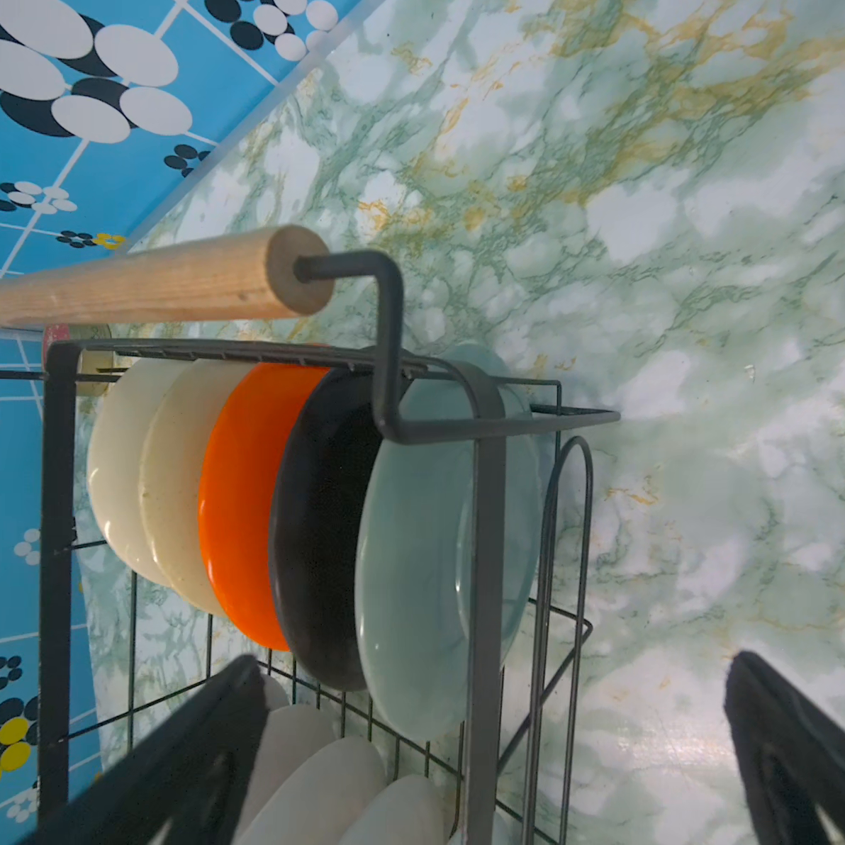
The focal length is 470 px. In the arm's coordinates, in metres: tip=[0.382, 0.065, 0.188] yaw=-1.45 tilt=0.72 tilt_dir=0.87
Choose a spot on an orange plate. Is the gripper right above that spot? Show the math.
Orange plate: pixel (259, 415)
Where the gripper would land: (663, 521)
Gap right in the picture ~ -0.130 m
Gap up in the picture ~ 0.051 m
Picture right, in the arm's axes = (cos(yaw), sin(yaw)) = (cos(-1.45), sin(-1.45)) = (0.121, -0.993)
Picture up, in the arm's axes = (-sin(yaw), cos(yaw)) = (0.993, 0.121)
Move = gap right * picture right + gap up * picture up = -0.130 * (0.121, -0.993) + 0.051 * (0.993, 0.121) = (0.035, 0.135) m
New position = tip + move = (0.382, 0.065) + (0.035, 0.135) = (0.417, 0.200) m
Distance to move = sqrt(0.035**2 + 0.135**2) = 0.139 m
Lined up (within 0.02 m)? 0.139 >= 0.02, so no
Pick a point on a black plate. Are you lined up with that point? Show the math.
Black plate: pixel (334, 439)
Where the gripper would land: (663, 521)
Gap right in the picture ~ -0.095 m
Gap up in the picture ~ 0.043 m
Picture right, in the arm's axes = (cos(yaw), sin(yaw)) = (cos(-1.45), sin(-1.45)) = (0.121, -0.993)
Picture up, in the arm's axes = (-sin(yaw), cos(yaw)) = (0.993, 0.121)
Move = gap right * picture right + gap up * picture up = -0.095 * (0.121, -0.993) + 0.043 * (0.993, 0.121) = (0.031, 0.100) m
New position = tip + move = (0.382, 0.065) + (0.031, 0.100) = (0.413, 0.165) m
Distance to move = sqrt(0.031**2 + 0.100**2) = 0.105 m
Lined up (within 0.02 m)? 0.105 >= 0.02, so no
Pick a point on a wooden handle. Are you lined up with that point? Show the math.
Wooden handle: pixel (225, 276)
Where the gripper would land: (663, 521)
Gap right in the picture ~ -0.051 m
Gap up in the picture ~ 0.077 m
Picture right, in the arm's axes = (cos(yaw), sin(yaw)) = (cos(-1.45), sin(-1.45)) = (0.121, -0.993)
Picture up, in the arm's axes = (-sin(yaw), cos(yaw)) = (0.993, 0.121)
Move = gap right * picture right + gap up * picture up = -0.051 * (0.121, -0.993) + 0.077 * (0.993, 0.121) = (0.070, 0.060) m
New position = tip + move = (0.382, 0.065) + (0.070, 0.060) = (0.452, 0.125) m
Distance to move = sqrt(0.070**2 + 0.060**2) = 0.092 m
Lined up (within 0.02 m)? 0.092 >= 0.02, so no
